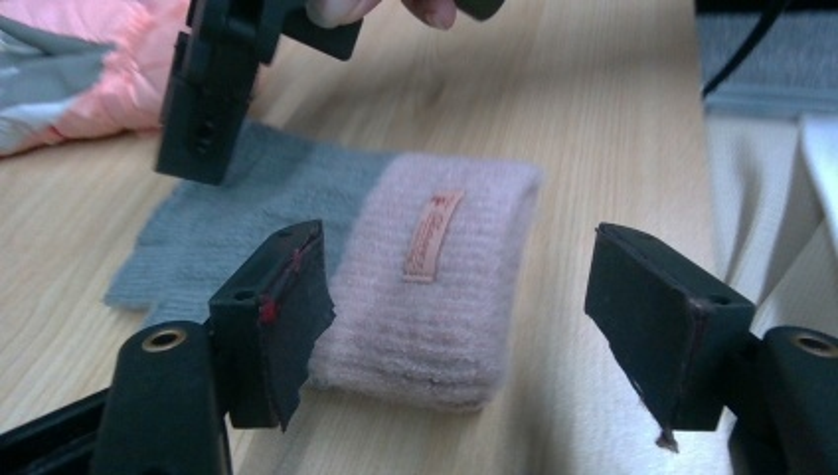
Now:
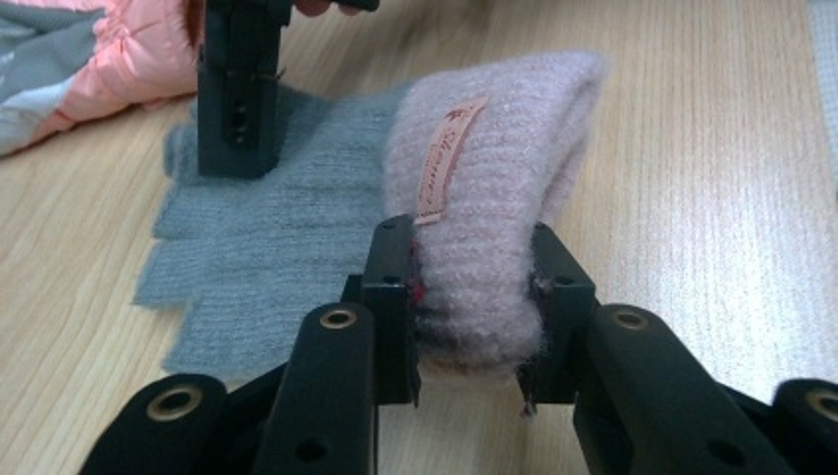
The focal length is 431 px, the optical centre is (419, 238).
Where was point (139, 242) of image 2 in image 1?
[114, 255]
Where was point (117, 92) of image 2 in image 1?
[114, 117]
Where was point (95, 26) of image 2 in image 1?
[105, 58]
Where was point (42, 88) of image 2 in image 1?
[41, 104]
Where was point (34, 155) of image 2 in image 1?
[16, 163]
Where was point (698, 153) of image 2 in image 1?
hidden
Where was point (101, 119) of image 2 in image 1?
[91, 138]
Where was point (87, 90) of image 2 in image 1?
[86, 112]
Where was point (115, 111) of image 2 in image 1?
[107, 134]
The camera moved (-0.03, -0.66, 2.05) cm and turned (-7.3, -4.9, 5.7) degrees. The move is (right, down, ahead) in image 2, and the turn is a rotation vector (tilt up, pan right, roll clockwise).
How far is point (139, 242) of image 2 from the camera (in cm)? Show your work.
Match in image 1: (114, 255)
Lens distortion: small
Without the rotation = (114, 255) rotated by (7.3, 4.9, -5.7) degrees = (167, 227)
Disparity in x = 167 - 139 = 28 px
Pixels from centre = 167 - 419 = -252 px
Depth = (focal length * move right - pixels from centre * move ahead) / disparity = (431 * (-0.03) - (-252) * 2.05) / 28 = (-12.93 - (-516.6)) / 28 = 503.67 / 28 = 18.0 cm
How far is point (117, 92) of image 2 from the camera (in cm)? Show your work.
Match in image 1: (114, 117)
Lens distortion: small
Without the rotation = (114, 117) rotated by (7.3, 4.9, -5.7) degrees = (143, 93)
Disparity in x = 143 - 117 = 26 px
Pixels from centre = 143 - 419 = -276 px
Depth = (focal length * move right - pixels from centre * move ahead) / disparity = (431 * (-0.03) - (-276) * 2.05) / 26 = (-12.93 - (-565.8)) / 26 = 552.87 / 26 = 21.3 cm
